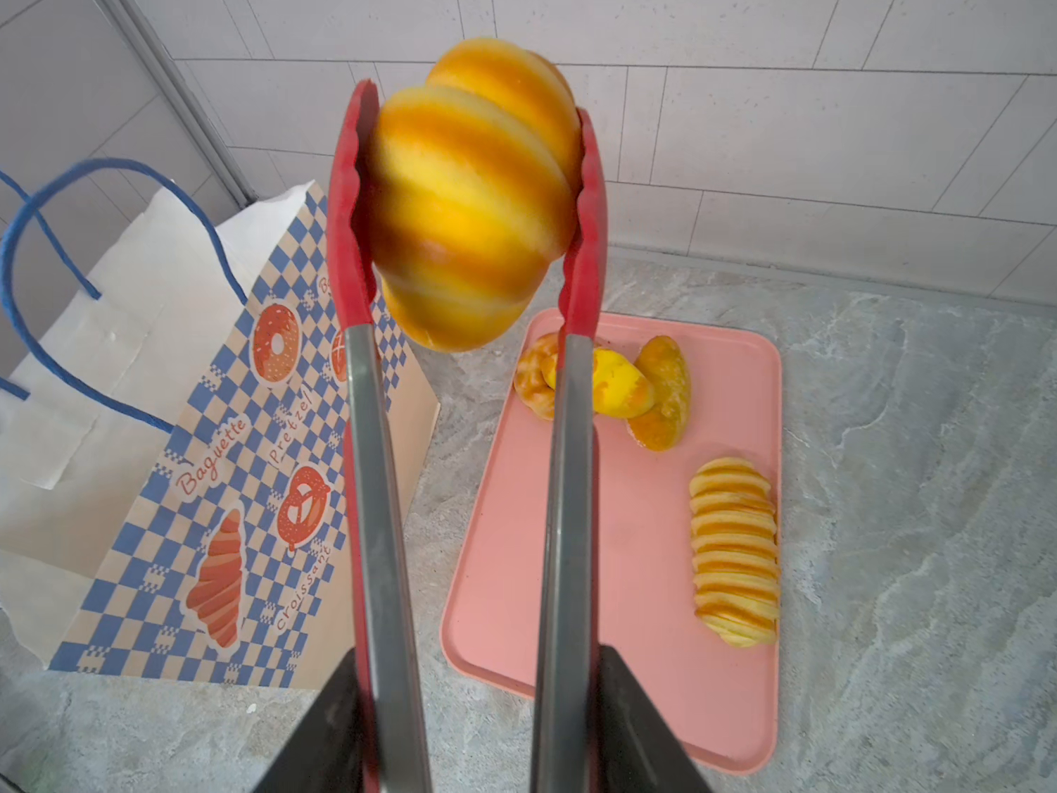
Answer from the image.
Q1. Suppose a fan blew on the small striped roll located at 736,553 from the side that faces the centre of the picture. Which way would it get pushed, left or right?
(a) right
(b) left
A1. a

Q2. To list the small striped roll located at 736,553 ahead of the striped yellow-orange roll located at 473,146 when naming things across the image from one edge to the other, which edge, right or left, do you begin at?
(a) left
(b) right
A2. b

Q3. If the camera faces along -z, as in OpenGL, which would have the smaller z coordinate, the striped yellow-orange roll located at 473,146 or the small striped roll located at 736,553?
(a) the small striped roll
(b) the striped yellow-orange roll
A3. a

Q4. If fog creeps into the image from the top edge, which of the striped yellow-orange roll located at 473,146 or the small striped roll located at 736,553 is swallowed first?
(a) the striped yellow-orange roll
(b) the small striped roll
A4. a

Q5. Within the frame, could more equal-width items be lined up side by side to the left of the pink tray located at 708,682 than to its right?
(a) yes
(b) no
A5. a

